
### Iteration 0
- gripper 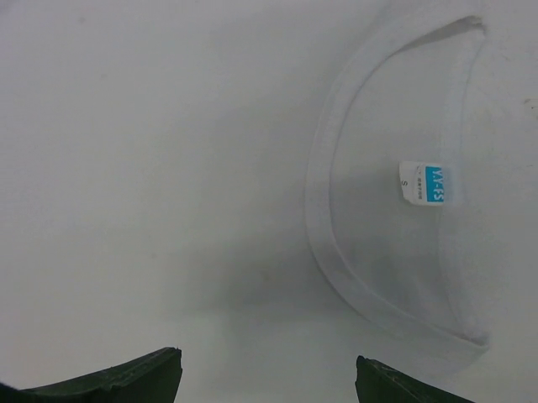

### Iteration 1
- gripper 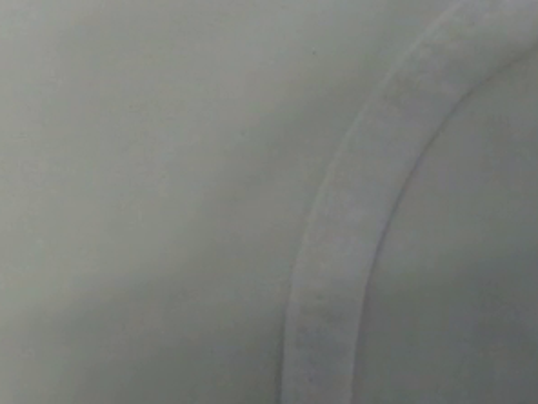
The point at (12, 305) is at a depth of 13 cm.
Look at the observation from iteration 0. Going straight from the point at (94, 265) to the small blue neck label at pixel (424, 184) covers 19 cm.

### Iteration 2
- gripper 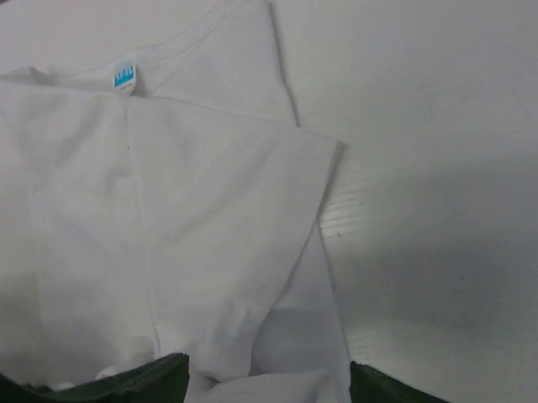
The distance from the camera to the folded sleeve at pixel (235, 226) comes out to 20 cm.
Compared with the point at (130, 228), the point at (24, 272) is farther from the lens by 3 cm.

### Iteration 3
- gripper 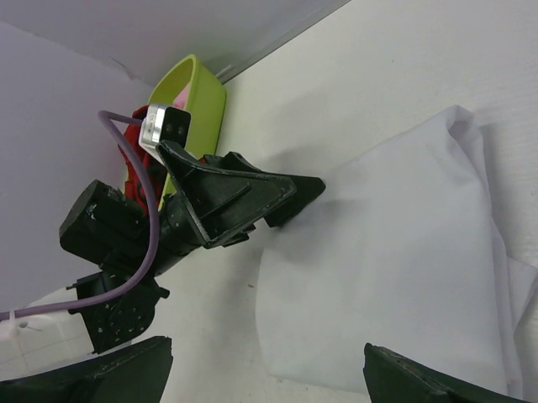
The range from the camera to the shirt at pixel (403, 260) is 24 cm.
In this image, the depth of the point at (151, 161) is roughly 52 cm.
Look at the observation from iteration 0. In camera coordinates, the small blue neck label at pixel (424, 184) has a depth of 19 cm.
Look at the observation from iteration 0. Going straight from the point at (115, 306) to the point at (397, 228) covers 17 cm.
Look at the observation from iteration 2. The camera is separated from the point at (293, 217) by 19 cm.
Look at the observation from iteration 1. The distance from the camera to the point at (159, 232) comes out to 13 cm.
